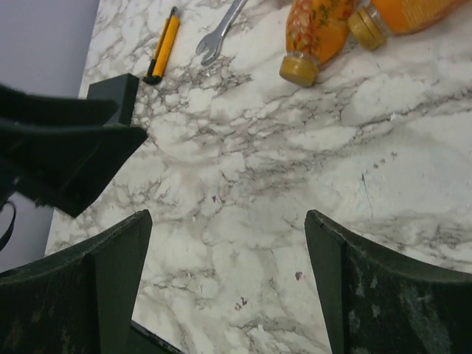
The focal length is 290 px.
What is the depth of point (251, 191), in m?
0.362
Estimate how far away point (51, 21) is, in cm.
71.7
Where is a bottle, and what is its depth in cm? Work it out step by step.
Location: (317, 31)
Edge pixels: (286, 32), (342, 46)
Size in the image = √((342 - 286)² + (46 - 32)²) = 58 px
Actual size ≈ 6.4 cm
Depth = focal length · actual size / size in the image = 290 · 6.4 / 58 = 32.0 cm
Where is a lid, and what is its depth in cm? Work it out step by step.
Location: (297, 70)
Edge pixels: (281, 64), (316, 76)
Size in the image = √((316 - 281)² + (76 - 64)²) = 37 px
Actual size ≈ 4.0 cm
Depth = focal length · actual size / size in the image = 290 · 4.0 / 37 = 31.4 cm
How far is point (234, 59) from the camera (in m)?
0.420
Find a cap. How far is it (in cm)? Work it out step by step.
Location: (361, 23)
Edge pixels: (354, 14), (378, 47)
Size in the image = √((378 - 354)² + (47 - 14)²) = 41 px
Actual size ≈ 4.1 cm
Depth = focal length · actual size / size in the image = 290 · 4.1 / 41 = 29.0 cm
